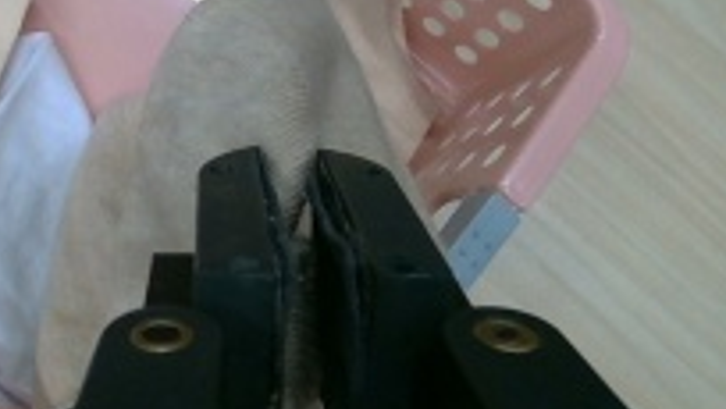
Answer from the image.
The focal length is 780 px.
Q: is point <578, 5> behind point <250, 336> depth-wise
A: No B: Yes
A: B
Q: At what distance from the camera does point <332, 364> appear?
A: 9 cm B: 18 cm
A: A
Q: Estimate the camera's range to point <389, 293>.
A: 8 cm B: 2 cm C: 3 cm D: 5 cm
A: A
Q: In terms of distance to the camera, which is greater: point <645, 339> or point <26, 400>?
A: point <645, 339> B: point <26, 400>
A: A
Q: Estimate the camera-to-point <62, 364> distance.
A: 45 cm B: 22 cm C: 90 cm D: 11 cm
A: B
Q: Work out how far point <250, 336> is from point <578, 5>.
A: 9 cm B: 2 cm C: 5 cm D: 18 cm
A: D
